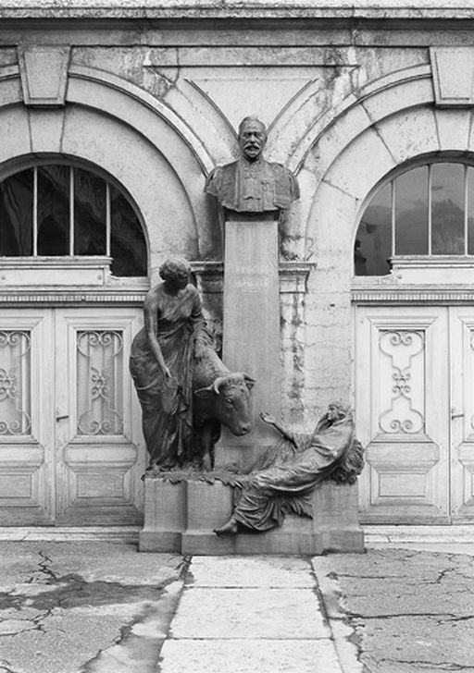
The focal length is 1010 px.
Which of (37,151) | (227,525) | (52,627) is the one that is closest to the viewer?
(52,627)

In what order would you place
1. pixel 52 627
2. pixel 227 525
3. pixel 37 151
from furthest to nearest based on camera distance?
pixel 37 151, pixel 227 525, pixel 52 627

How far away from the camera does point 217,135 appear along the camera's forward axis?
9.45 m

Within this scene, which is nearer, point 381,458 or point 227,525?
point 227,525

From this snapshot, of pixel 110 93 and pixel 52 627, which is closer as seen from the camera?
pixel 52 627

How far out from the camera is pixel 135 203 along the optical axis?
965 cm

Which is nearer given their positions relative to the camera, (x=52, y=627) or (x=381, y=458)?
(x=52, y=627)

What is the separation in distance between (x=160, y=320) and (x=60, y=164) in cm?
227

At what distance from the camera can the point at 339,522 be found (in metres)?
8.39

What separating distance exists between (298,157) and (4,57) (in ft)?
9.67

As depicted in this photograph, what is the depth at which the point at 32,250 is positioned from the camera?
387 inches

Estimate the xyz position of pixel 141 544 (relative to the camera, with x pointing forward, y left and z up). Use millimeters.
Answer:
(8422, 799, -1734)

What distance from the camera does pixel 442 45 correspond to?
31.1 feet

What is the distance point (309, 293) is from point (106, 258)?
1.99 meters

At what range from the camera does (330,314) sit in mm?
9469

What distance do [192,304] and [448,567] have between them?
2989mm

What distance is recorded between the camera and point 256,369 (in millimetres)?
8758

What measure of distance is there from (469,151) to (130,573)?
5074mm

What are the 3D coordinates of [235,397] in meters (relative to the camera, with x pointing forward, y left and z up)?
(8.32, 0.01, -0.50)

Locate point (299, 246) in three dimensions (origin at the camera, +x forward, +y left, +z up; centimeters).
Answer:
(941, -58, 84)

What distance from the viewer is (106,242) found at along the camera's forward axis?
9797 millimetres

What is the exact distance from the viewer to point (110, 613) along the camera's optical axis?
6.46 m

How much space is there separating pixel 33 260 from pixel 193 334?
2.03m
